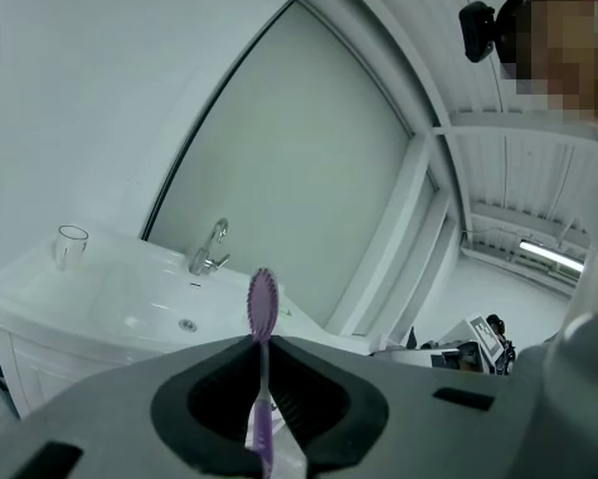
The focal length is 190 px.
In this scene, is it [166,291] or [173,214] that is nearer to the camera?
[166,291]

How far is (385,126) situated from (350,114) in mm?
458

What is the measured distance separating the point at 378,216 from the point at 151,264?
5.448 feet

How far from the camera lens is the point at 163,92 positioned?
1.542ft

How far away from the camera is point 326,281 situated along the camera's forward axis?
4.789 feet

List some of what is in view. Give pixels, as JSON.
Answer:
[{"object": "purple toothbrush", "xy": [262, 300]}]

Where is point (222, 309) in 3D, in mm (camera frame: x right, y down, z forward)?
(-302, 285, 692)

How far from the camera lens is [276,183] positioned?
1.003 metres

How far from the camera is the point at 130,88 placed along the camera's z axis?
0.396 meters

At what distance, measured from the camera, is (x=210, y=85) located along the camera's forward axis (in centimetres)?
56.0

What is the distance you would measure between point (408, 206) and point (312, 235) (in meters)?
1.007

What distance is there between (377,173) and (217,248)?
4.420ft

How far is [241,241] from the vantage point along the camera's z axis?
3.172 feet

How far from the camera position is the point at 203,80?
21.17 inches

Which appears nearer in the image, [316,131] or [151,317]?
[151,317]

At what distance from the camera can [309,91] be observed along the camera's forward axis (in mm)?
973

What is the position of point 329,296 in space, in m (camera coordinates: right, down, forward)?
(0.255, 0.467, 1.535)

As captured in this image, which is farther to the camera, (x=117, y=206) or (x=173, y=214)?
(x=173, y=214)
